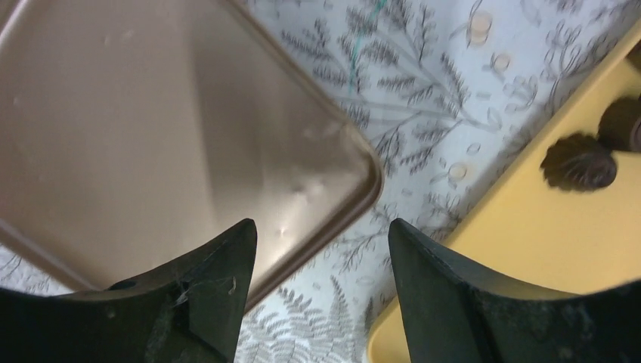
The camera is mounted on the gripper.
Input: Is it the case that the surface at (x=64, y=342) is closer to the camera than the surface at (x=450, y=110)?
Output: yes
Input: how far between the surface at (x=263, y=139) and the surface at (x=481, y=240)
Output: The distance separating the surface at (x=263, y=139) and the surface at (x=481, y=240) is roughly 12.8 centimeters.
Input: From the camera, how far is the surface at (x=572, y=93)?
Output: Judging by eye, the surface at (x=572, y=93) is 15.3 centimeters from the camera.
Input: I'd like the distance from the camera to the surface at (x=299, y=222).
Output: The distance between the lens and the surface at (x=299, y=222) is 18.2 centimeters.
